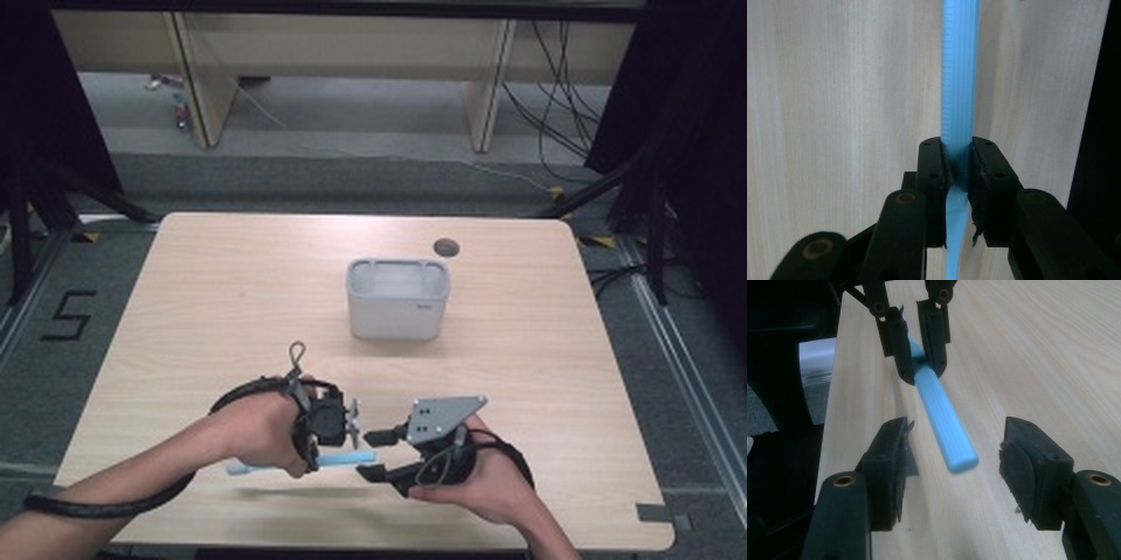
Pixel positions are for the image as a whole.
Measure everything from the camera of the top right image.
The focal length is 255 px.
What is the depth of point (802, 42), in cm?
15.1
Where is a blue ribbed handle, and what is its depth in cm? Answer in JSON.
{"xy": [959, 70], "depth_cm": 8.0}
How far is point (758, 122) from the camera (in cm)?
16.4
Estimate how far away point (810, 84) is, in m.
0.16
